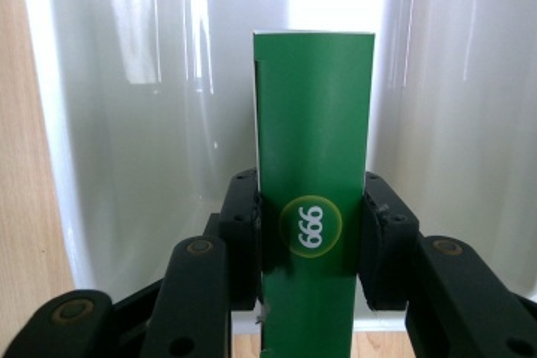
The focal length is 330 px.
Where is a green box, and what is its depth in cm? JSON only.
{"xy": [312, 64], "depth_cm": 7.7}
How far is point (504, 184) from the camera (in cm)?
23.7
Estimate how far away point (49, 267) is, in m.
0.254
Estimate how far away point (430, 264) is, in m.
0.068
